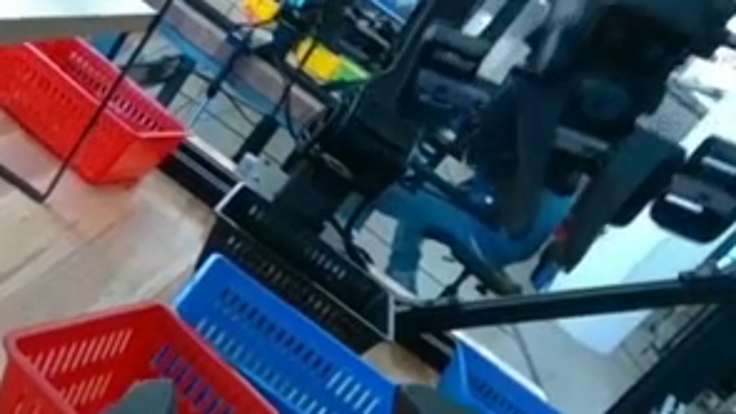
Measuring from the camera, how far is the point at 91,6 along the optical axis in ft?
1.257

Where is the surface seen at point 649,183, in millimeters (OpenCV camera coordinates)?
(139, -10, 440)

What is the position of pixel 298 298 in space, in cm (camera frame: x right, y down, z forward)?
(-5.4, 6.8, 60.4)

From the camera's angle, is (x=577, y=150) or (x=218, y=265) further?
(x=218, y=265)

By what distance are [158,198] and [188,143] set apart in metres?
0.143

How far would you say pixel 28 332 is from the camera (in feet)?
0.938

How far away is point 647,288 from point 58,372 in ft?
1.942

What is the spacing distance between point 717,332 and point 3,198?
2.083 ft

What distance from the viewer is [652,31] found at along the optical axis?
0.431 metres

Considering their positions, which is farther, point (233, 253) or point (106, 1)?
point (233, 253)

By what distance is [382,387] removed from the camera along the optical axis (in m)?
0.501

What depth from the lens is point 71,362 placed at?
0.323 m

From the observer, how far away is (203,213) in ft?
2.359

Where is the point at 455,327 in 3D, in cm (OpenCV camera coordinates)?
(8.0, 11.6, 78.8)

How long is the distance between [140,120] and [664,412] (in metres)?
0.556

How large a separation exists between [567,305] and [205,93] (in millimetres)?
1344

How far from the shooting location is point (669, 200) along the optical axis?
449mm

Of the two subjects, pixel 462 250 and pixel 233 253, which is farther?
pixel 462 250

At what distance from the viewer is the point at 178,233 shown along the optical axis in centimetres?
63.5

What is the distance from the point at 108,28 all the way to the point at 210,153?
1.474 ft

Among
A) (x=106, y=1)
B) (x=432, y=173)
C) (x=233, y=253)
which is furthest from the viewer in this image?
(x=432, y=173)

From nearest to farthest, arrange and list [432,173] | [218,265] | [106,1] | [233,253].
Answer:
[106,1]
[218,265]
[233,253]
[432,173]

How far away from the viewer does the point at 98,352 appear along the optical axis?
1.122 feet
